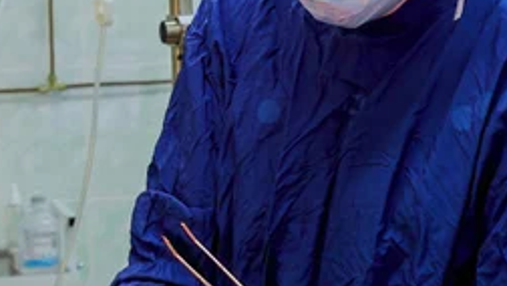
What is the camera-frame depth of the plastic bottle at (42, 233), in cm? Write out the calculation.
Opposite edges: (42, 195), (39, 271)
True size across the line of sight ≈ 16.9 cm
Apparent size = √((42 - 39)² + (271 - 195)²) = 76 px
Focal length ≈ 1350 px
Distance = focal length × true size / apparent size = 1350 × 16.9 / 76 = 300.2 cm
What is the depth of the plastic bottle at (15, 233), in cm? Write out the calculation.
Opposite edges: (15, 183), (14, 271)
True size across the line of sight ≈ 20.6 cm
Apparent size = √((15 - 14)² + (271 - 183)²) = 88 px
Distance = focal length × true size / apparent size = 1350 × 20.6 / 88 = 316.0 cm
